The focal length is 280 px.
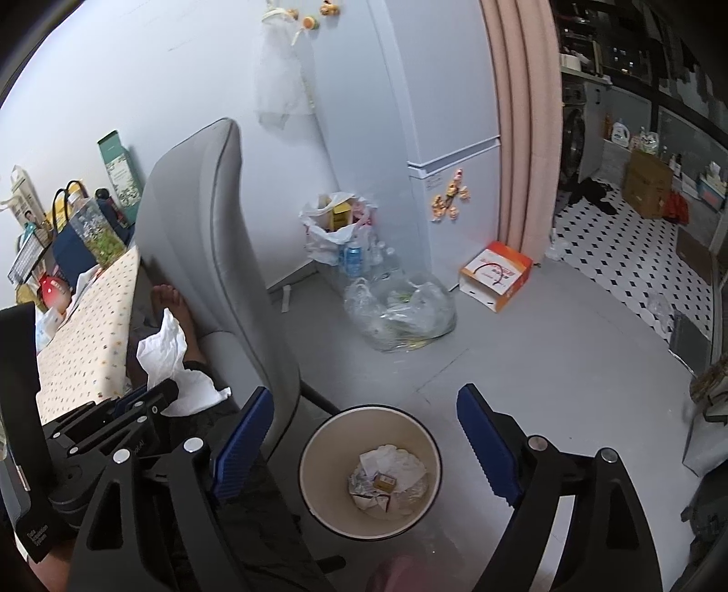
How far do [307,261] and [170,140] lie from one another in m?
0.866

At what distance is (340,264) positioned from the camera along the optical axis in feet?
3.333

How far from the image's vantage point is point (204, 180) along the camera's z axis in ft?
0.976

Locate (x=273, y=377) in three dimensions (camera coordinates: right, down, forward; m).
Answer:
(-0.154, 0.111, 0.454)

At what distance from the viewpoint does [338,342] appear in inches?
43.33

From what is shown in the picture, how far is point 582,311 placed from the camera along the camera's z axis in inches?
35.80

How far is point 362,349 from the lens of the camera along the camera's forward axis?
1.055 metres

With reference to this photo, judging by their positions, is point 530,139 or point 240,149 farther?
point 530,139

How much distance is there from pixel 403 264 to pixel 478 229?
1.110ft

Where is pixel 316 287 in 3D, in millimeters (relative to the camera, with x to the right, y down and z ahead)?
(-229, -122, 1345)

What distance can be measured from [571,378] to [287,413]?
915 mm

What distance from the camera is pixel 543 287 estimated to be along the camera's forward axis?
103.3 cm

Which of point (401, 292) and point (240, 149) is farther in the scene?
point (401, 292)

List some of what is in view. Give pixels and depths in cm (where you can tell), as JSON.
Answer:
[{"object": "bin", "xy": [326, 469], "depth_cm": 50.0}, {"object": "clear plastic bag", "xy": [401, 314]}, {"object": "fridge", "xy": [455, 137], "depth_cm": 68.8}, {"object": "grey chair", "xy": [205, 228], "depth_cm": 29.7}, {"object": "orange box", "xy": [496, 273], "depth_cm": 100.5}, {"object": "small brown box", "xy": [383, 482], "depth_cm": 56.2}]

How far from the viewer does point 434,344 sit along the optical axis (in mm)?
1000

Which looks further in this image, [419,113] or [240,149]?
[419,113]

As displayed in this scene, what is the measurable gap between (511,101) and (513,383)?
3.217ft

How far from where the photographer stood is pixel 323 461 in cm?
49.1
